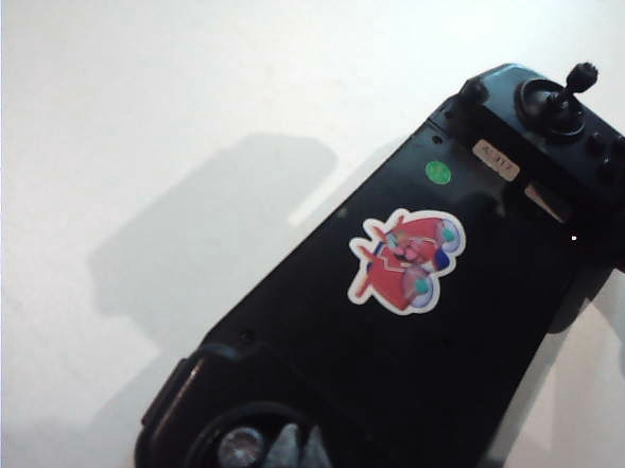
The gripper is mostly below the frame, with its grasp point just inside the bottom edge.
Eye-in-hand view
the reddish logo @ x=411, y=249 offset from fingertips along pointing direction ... 77mm
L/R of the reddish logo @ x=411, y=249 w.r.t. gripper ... Right
